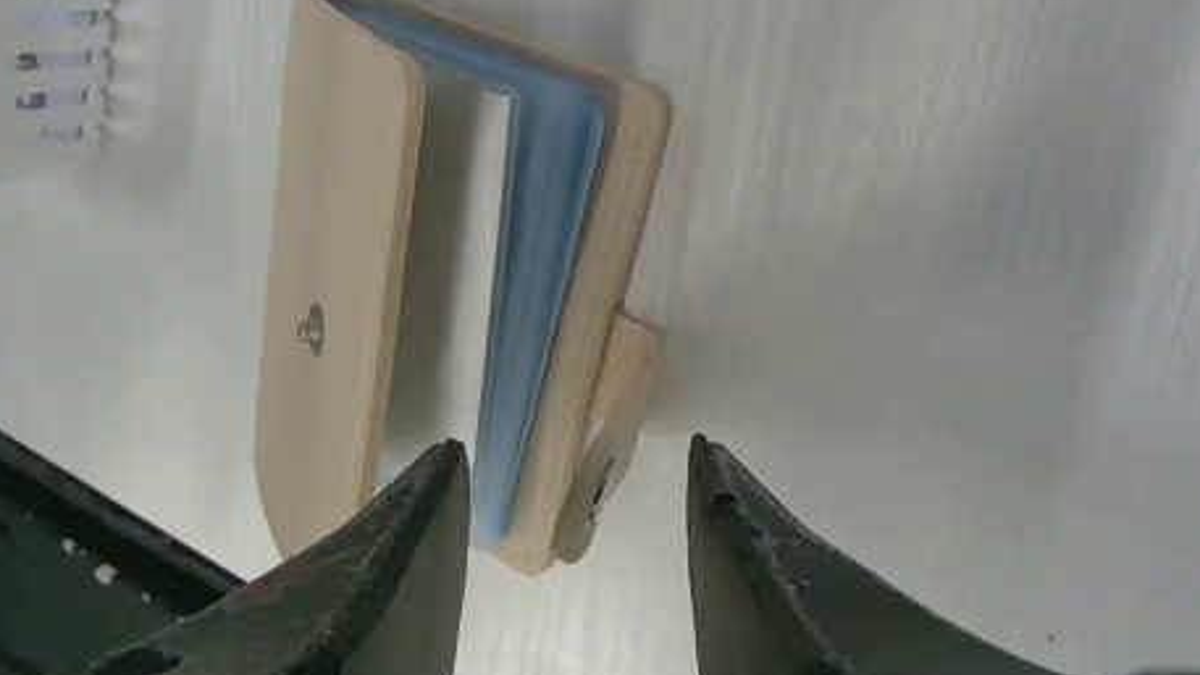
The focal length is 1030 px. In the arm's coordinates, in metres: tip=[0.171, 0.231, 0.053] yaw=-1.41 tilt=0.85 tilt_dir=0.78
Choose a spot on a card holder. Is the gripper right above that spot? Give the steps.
Card holder: pixel (560, 379)
Spot straight below the gripper: (711, 395)
Error right in the image ≈ -0.017 m
Error up in the image ≈ 0.005 m
Image right, in the arm's axes = (cos(yaw), sin(yaw)) = (cos(-1.41), sin(-1.41)) = (0.160, -0.987)
Image up, in the arm's axes = (-sin(yaw), cos(yaw)) = (0.987, 0.160)
Move = error right · image right + error up · image up = -0.017 · (0.160, -0.987) + 0.005 · (0.987, 0.160) = (0.002, 0.018) m
Target = tip + move = (0.171, 0.231) + (0.002, 0.018) = (0.173, 0.249) m
Length of the move = √(0.002² + 0.018²) = 0.018 m
Lined up (within 0.02 m)? 0.018 < 0.02, so yes
